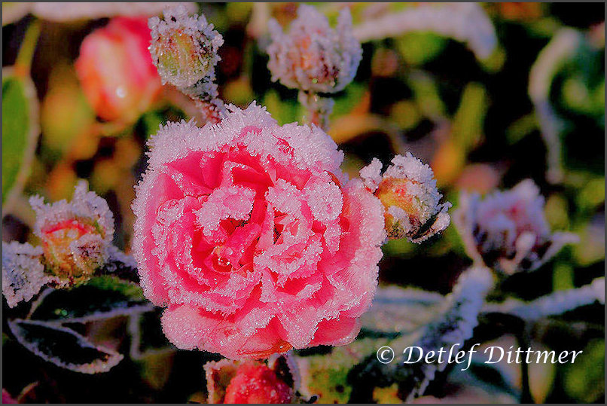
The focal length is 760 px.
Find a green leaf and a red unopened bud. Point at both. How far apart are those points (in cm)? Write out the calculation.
Green leaf: pixel (91, 301), depth ≈ 14.6 cm
Red unopened bud: pixel (74, 233), depth ≈ 13.3 cm
Difference across the image ≈ 1.4 cm
Depth difference = 14.6 - 13.3 = 1.3 cm
Distance = √(difference across the image² + depth difference²) = √(1.4² + 1.3²) = 1.9 cm
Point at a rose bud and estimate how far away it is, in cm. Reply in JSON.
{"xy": [509, 229], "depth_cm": 14.6}
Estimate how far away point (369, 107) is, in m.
0.155
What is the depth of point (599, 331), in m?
0.150
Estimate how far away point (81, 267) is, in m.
0.132
